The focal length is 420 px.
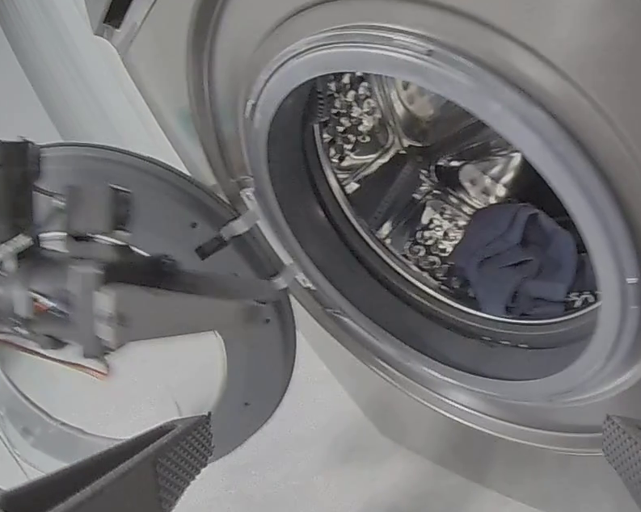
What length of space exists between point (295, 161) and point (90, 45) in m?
1.984

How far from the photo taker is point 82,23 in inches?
66.93

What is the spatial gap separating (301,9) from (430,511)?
0.667 meters

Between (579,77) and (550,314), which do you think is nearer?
(579,77)

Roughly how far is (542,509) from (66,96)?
320.3 cm

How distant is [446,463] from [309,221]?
0.443m

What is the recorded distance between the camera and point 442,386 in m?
0.420

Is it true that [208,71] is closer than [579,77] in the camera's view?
No

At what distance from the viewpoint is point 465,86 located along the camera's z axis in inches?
6.60

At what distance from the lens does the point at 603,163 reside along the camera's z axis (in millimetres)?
150

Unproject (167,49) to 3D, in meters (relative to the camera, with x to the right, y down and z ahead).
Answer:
(-0.136, -0.172, 0.331)

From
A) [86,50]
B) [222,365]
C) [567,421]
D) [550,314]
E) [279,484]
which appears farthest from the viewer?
[86,50]

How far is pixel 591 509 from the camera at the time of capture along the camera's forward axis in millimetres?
377

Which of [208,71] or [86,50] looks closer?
[208,71]

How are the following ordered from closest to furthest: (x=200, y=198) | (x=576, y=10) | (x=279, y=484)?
(x=576, y=10) < (x=200, y=198) < (x=279, y=484)

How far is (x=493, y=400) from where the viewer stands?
367 mm

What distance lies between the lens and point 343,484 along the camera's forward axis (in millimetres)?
699

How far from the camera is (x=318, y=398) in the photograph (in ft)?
2.979

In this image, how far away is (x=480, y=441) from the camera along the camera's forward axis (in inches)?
17.11

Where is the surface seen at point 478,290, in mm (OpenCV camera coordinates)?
(159, 37, 405)

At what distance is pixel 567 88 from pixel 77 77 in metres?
2.704

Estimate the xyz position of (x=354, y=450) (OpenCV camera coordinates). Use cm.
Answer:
(5.4, 36.1, 75.0)

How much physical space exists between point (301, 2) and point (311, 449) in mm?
789
